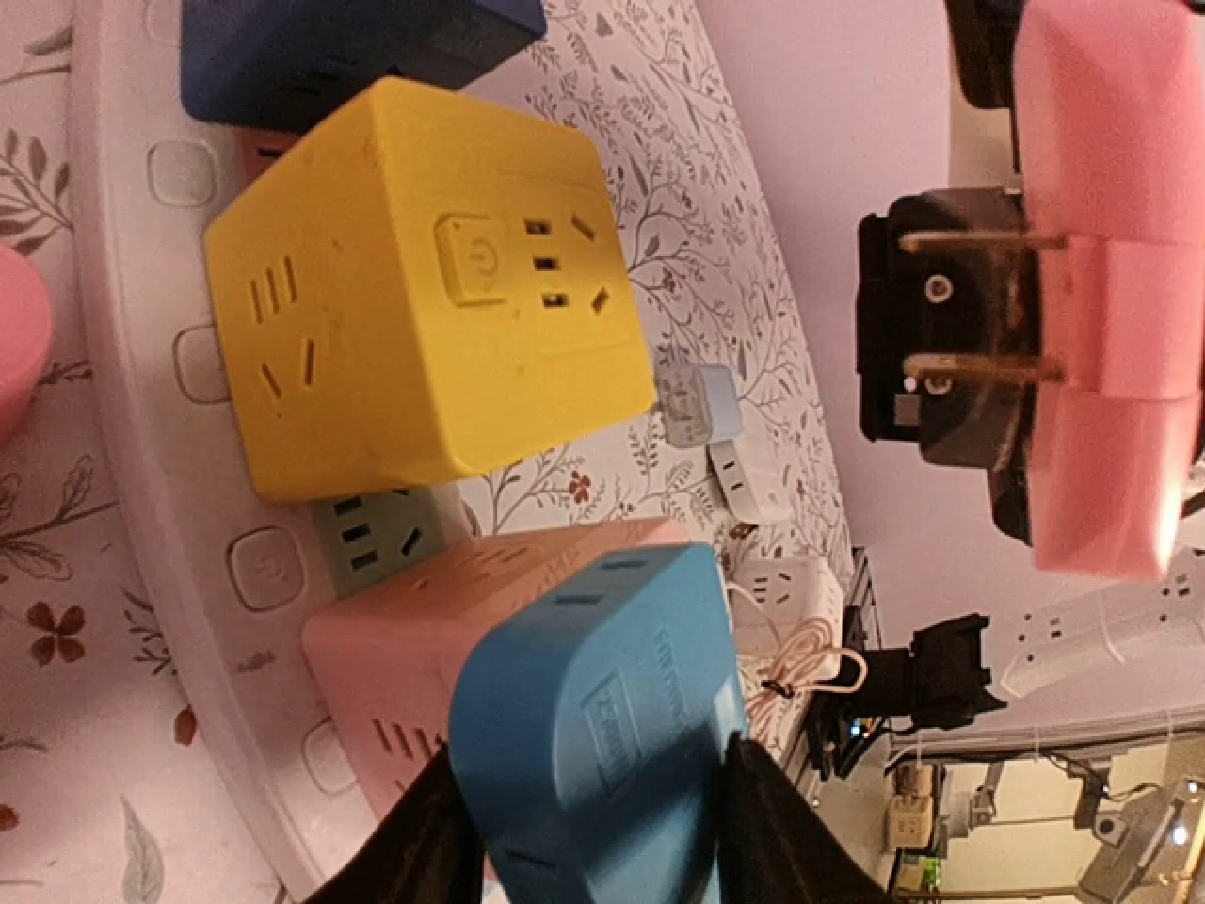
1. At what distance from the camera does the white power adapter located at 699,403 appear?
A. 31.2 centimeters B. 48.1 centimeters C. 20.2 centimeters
A
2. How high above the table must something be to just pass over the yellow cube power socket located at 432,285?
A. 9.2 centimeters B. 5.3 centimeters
A
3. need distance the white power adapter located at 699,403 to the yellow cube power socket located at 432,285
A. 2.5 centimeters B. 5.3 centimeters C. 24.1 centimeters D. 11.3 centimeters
C
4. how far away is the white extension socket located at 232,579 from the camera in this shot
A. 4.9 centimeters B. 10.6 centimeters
B
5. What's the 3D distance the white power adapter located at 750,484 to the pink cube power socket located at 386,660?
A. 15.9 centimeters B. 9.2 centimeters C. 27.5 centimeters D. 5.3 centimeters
C
